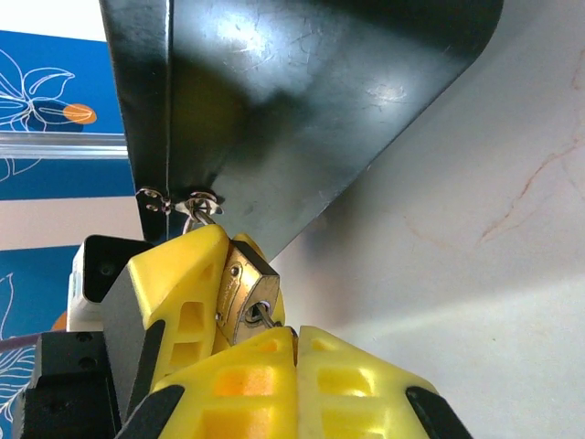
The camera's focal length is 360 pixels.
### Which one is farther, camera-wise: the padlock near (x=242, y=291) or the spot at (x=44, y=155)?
The spot at (x=44, y=155).

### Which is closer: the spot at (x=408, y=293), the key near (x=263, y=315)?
The key near (x=263, y=315).

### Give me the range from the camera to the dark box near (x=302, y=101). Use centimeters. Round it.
11 cm.

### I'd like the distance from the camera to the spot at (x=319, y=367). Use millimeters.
71 mm.

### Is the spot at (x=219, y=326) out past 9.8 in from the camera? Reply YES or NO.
NO.

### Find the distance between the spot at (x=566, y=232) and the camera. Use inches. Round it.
4 in.

